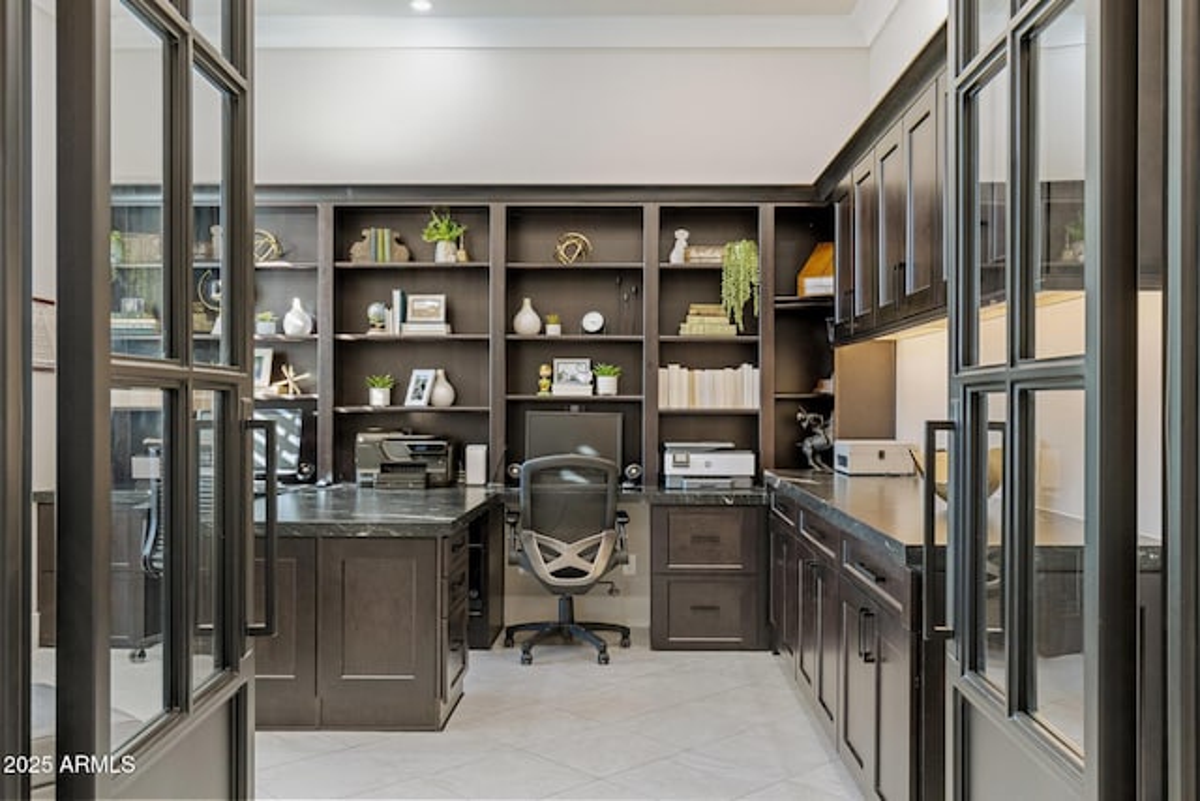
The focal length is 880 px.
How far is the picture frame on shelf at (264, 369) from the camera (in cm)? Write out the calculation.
Edge pixels: (264, 347), (261, 387)
Actual span: about 23.2 cm
Apparent span = sqrt((264 - 261)^2 + (387 - 347)^2) = 40 px
Depth = focal length * actual span / apparent span = 880 * 23.2 / 40 = 510.4 cm
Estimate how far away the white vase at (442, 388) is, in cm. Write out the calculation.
Edge pixels: (443, 369), (437, 408)
Actual span: about 22.9 cm
Apparent span = sqrt((443 - 437)^2 + (408 - 369)^2) = 39 px
Depth = focal length * actual span / apparent span = 880 * 22.9 / 39 = 516.7 cm
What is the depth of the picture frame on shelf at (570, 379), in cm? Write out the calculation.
Edge pixels: (552, 377), (593, 377)
Actual span: about 24.1 cm
Apparent span = 593 - 552 = 41 px
Depth = focal length * actual span / apparent span = 880 * 24.1 / 41 = 517.3 cm
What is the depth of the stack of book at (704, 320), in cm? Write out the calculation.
Edge pixels: (679, 325), (737, 326)
Actual span: about 32.9 cm
Apparent span = sqrt((737 - 679)^2 + (326 - 325)^2) = 58 px
Depth = focal length * actual span / apparent span = 880 * 32.9 / 58 = 499.2 cm
